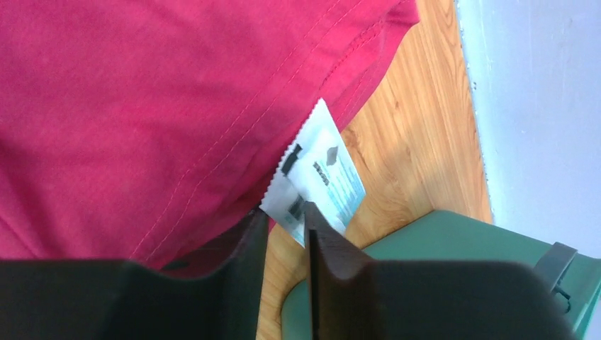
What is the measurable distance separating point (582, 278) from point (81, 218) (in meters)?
0.262

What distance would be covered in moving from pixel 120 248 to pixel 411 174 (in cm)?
22.1

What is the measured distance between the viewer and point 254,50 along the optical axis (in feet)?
0.405

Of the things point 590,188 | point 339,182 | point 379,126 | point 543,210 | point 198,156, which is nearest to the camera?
point 198,156

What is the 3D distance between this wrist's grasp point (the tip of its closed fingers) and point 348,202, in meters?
0.062

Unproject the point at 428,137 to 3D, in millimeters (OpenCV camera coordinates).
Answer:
(113, -27, 262)

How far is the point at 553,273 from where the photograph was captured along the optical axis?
0.156 meters

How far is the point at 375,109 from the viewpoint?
21.0 centimetres

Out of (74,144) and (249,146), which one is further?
(249,146)

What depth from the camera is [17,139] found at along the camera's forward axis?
0.080 m

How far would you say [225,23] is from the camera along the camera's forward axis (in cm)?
11.5

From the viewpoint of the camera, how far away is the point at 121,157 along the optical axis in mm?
100

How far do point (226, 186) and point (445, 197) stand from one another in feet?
0.847

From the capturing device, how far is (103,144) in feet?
0.314

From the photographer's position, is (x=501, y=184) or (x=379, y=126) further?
(x=501, y=184)

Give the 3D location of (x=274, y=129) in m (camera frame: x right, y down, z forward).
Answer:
(-0.010, -0.017, 0.136)

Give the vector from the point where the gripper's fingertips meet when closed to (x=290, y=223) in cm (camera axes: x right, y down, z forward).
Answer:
(0.2, 0.9, 1.0)

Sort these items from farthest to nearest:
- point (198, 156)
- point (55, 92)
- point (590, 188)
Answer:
point (590, 188)
point (198, 156)
point (55, 92)

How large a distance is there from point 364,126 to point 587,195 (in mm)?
280

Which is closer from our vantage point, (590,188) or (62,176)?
(62,176)

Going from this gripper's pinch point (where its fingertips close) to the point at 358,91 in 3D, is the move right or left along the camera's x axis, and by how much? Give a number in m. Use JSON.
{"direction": "right", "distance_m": 0.040}

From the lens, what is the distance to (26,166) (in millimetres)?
82

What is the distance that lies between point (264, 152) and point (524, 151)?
319 mm

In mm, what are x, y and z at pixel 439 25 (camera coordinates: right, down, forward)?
(109, -110, 233)

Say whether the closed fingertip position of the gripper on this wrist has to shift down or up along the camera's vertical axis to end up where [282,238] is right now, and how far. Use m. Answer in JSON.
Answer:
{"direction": "down", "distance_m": 0.023}

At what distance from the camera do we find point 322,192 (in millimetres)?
172

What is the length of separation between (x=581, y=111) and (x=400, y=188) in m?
0.166
